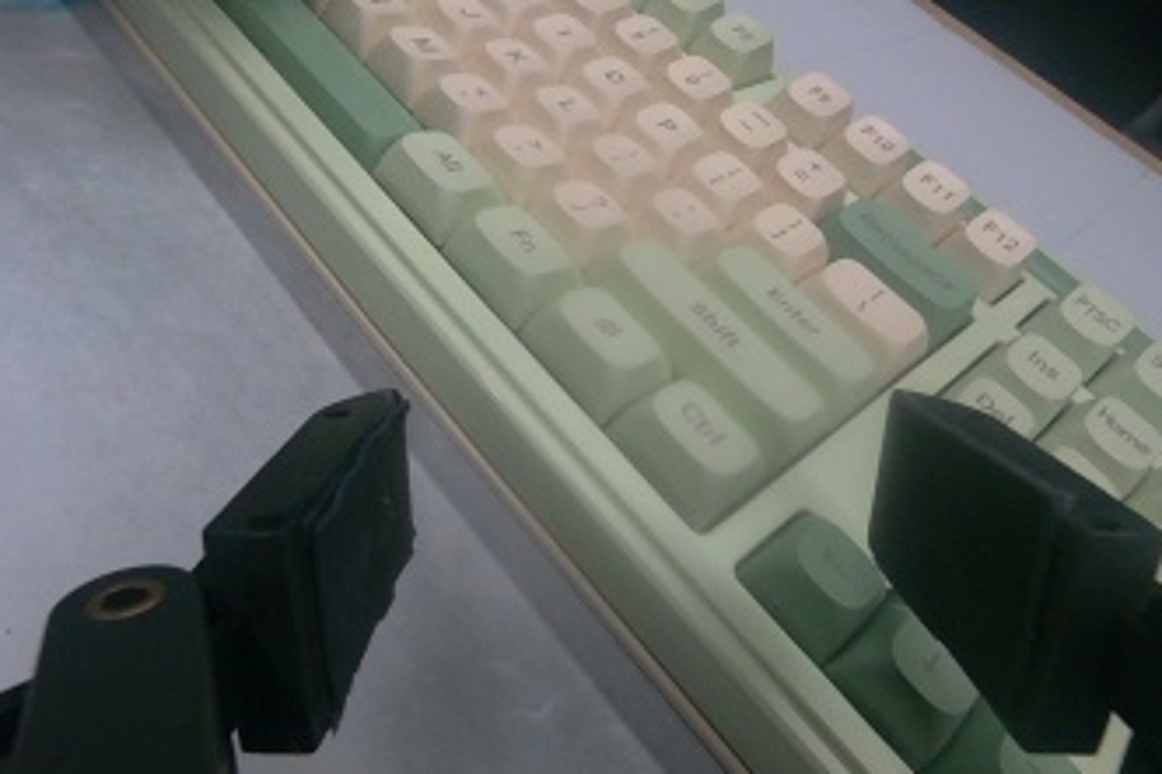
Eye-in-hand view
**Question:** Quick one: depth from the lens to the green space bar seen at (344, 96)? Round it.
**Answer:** 0.15 meters.

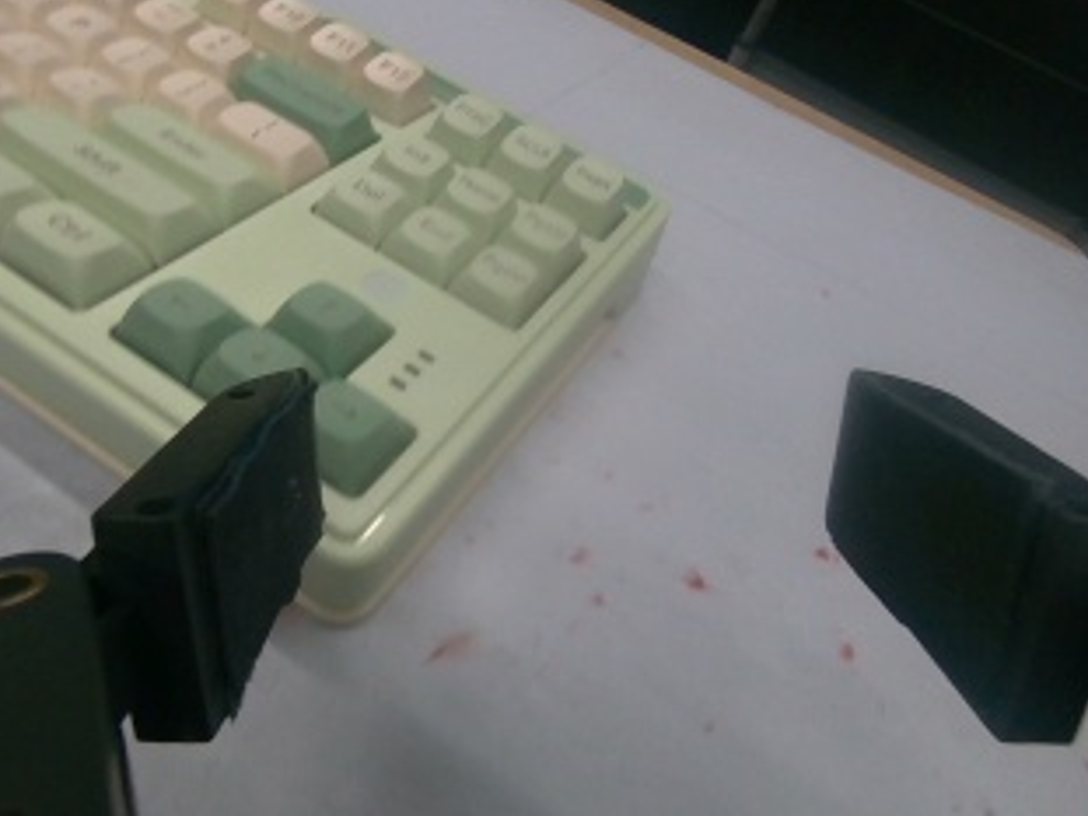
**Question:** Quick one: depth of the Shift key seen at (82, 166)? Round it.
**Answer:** 0.16 meters.

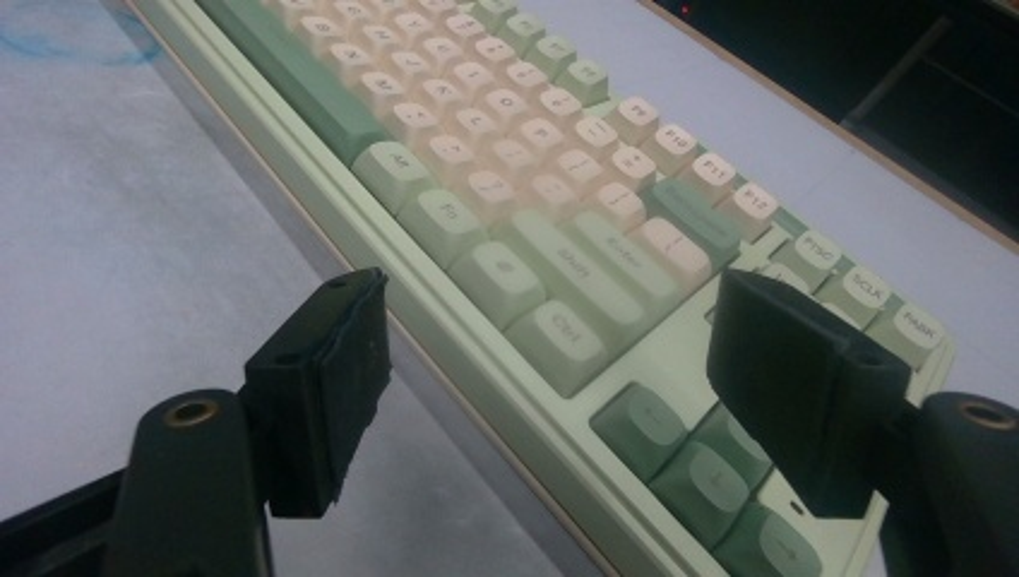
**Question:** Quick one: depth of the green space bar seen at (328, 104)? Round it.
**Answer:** 0.16 meters.

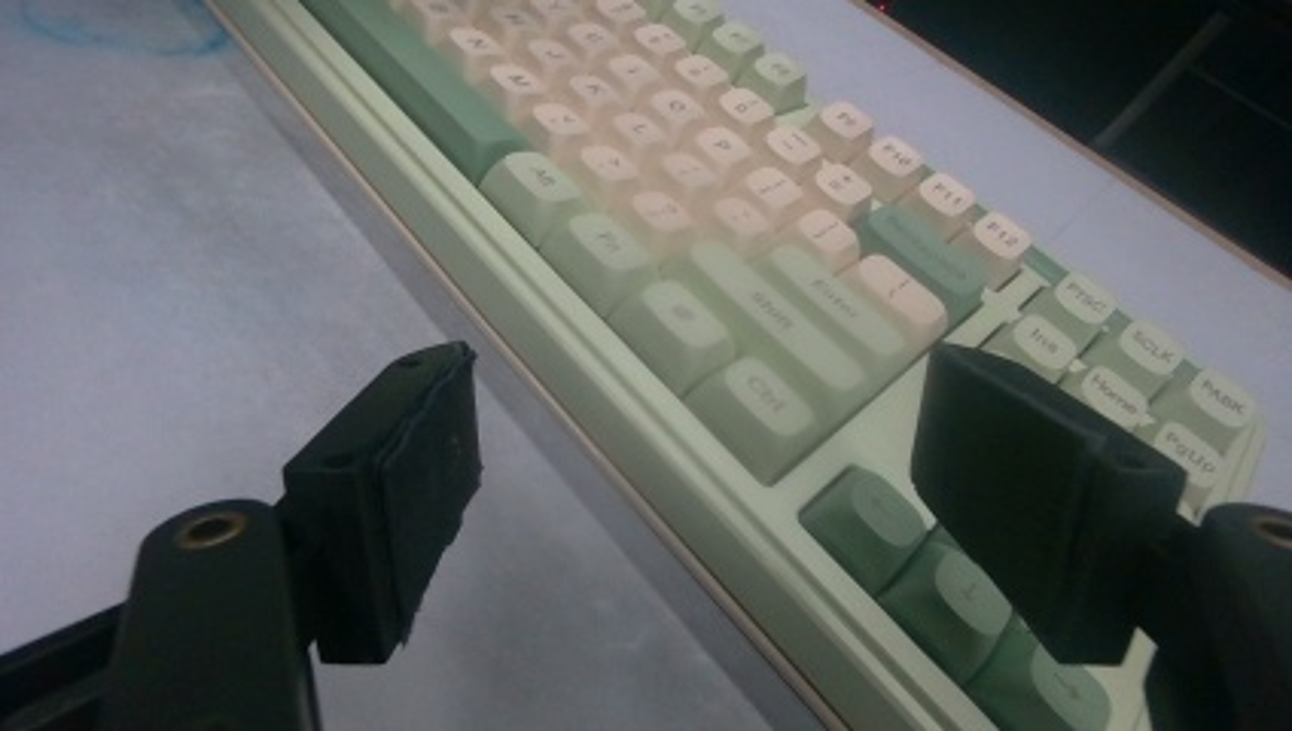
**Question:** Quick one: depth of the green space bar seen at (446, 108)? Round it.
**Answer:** 0.15 meters.

